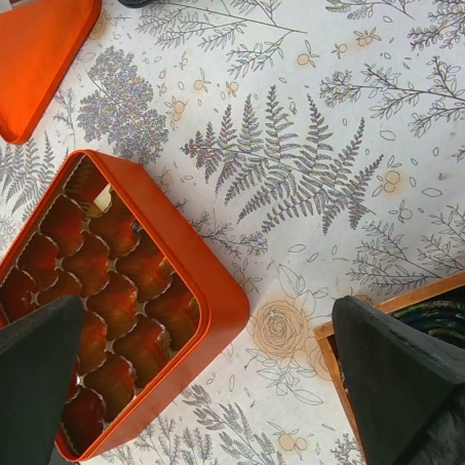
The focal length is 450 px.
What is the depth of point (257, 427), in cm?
32.0
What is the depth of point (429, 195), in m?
0.264
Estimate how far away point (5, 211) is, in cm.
49.9
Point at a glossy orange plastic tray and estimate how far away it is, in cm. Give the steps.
Position in the image: (110, 248)
Edge pixels: (27, 220), (173, 398)
Size in the image = √((173 − 27)² + (398 − 220)²) = 230 px
True size ≈ 19.5 cm
Distance from the camera = focal length × true size ÷ size in the image = 450 × 19.5 ÷ 230 = 38.2 cm
